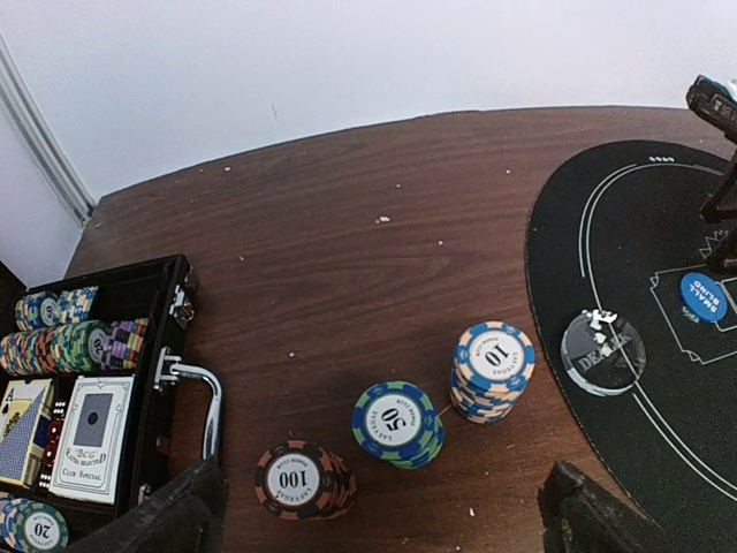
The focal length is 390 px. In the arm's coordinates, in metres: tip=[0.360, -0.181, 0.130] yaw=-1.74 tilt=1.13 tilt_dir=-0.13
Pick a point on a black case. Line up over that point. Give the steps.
Black case: at (157, 281)
Going straight down, the gripper lands at: (399, 527)
Gap right in the picture ≈ -0.192 m
Gap up in the picture ≈ 0.166 m
Picture right, in the arm's axes = (cos(yaw), sin(yaw)) = (cos(-1.74), sin(-1.74)) = (-0.168, -0.986)
Picture up, in the arm's axes = (-sin(yaw), cos(yaw)) = (0.986, -0.168)
Move = gap right × picture right + gap up × picture up = -0.192 × (-0.168, -0.986) + 0.166 × (0.986, -0.168) = (0.196, 0.161) m
Target = tip + move = (0.360, -0.181) + (0.196, 0.161) = (0.556, -0.020) m
Distance to move = √(0.196² + 0.161²) = 0.254 m
Already lined up (within 0.02 m)? 0.254 ≥ 0.02, so no
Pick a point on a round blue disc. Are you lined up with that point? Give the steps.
Round blue disc: at (703, 294)
Going straight down, the gripper lands at: (399, 527)
Gap right in the picture ≈ 0.255 m
Gap up in the picture ≈ 0.134 m
Picture right, in the arm's axes = (cos(yaw), sin(yaw)) = (cos(-1.74), sin(-1.74)) = (-0.168, -0.986)
Picture up, in the arm's axes = (-sin(yaw), cos(yaw)) = (0.986, -0.168)
Move = gap right × picture right + gap up × picture up = 0.255 × (-0.168, -0.986) + 0.134 × (0.986, -0.168) = (0.089, -0.274) m
Target = tip + move = (0.360, -0.181) + (0.089, -0.274) = (0.449, -0.455) m
Distance to move = √(0.089² + (-0.274)²) = 0.288 m
Lined up (within 0.02 m)? 0.288 ≥ 0.02, so no
